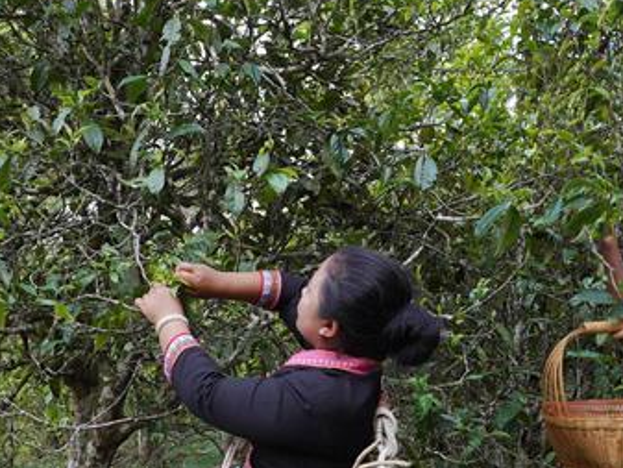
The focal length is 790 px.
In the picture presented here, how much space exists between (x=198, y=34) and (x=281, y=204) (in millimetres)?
645

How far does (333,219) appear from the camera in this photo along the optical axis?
310 cm

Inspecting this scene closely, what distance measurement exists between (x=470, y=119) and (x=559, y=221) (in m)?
0.65

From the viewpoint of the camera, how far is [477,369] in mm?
3332

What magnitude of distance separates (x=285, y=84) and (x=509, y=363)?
4.46 feet

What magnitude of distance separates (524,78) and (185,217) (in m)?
1.42

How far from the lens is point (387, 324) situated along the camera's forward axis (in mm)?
1984

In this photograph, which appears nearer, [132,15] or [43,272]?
[43,272]

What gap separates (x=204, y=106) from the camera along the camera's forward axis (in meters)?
2.74

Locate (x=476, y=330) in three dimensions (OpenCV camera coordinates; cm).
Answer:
(62, 38, 315)

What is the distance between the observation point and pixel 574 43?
3.09 metres

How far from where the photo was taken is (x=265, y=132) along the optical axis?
2808 mm

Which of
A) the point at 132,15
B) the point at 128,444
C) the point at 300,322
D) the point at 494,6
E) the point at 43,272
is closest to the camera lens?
the point at 300,322

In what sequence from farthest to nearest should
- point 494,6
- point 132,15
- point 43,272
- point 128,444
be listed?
1. point 128,444
2. point 494,6
3. point 132,15
4. point 43,272

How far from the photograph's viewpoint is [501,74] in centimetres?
350

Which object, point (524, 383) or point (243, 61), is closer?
point (243, 61)

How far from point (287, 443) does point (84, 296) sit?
0.72m

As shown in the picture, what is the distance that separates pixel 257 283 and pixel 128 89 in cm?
97

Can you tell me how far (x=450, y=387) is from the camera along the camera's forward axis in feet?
9.73

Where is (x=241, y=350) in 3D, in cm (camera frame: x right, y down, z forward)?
(-25, 40, 269)

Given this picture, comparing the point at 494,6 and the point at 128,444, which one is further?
the point at 128,444

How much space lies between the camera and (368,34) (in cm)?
319

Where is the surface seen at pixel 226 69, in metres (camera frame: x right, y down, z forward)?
(-0.27, -0.49, 2.52)
